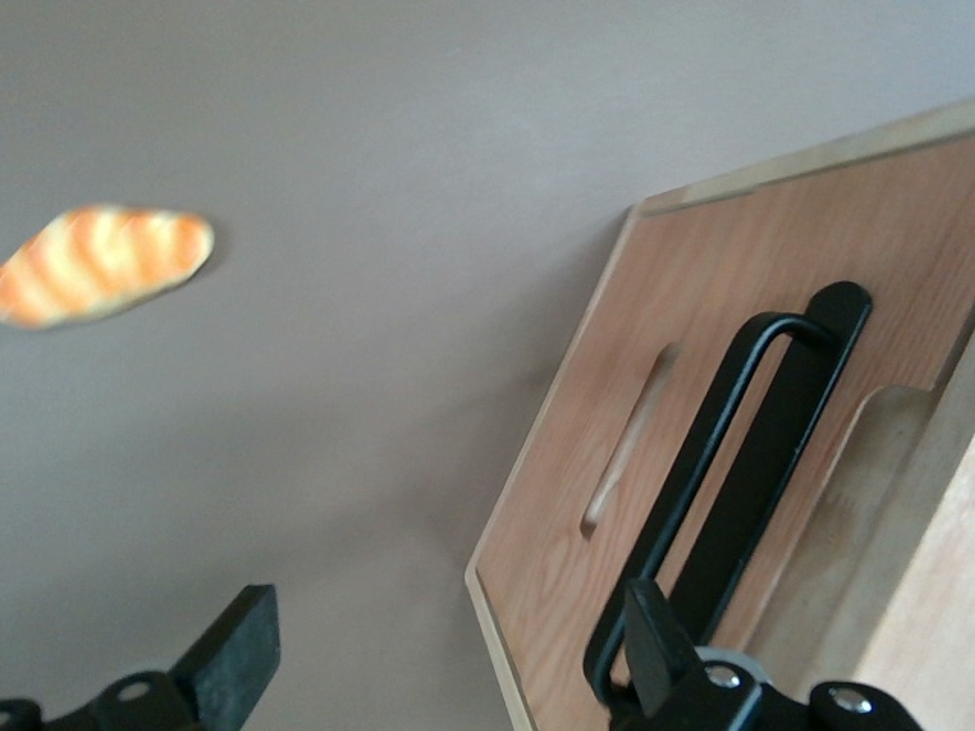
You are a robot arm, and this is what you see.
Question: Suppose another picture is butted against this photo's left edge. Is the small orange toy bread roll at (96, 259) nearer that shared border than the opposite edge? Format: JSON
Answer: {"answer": "yes"}

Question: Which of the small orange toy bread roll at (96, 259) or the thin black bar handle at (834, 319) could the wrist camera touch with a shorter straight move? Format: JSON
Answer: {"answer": "the thin black bar handle"}

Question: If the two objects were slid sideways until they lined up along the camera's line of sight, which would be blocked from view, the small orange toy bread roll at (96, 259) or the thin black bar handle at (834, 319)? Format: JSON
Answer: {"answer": "the small orange toy bread roll"}

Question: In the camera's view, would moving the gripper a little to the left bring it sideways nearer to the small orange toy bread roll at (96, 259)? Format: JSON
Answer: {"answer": "yes"}

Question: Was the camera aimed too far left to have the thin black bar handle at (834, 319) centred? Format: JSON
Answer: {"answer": "yes"}

